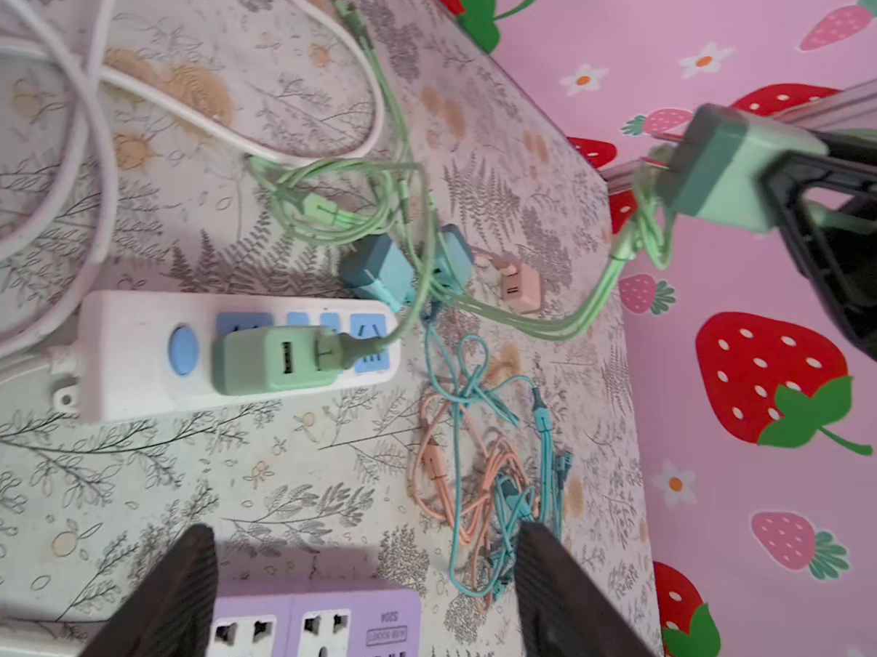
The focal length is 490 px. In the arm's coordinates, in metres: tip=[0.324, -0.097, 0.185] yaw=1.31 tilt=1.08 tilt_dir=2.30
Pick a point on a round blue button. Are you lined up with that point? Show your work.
Round blue button: pixel (183, 349)
Spot straight below the gripper: (87, 498)
Gap right in the picture: about 0.019 m
Gap up in the picture: about 0.057 m
Picture right, in the arm's axes = (cos(yaw), sin(yaw)) = (cos(1.31), sin(1.31)) = (0.258, 0.966)
Picture up, in the arm's axes = (-sin(yaw), cos(yaw)) = (-0.966, 0.258)
Move = gap right * picture right + gap up * picture up = 0.019 * (0.258, 0.966) + 0.057 * (-0.966, 0.258) = (-0.050, 0.033) m
Goal = tip + move = (0.324, -0.097) + (-0.050, 0.033) = (0.274, -0.064) m
Length of the move = sqrt((-0.050)^2 + 0.033^2) = 0.060 m
Lined up (within 0.02 m)? 0.060 >= 0.02, so no
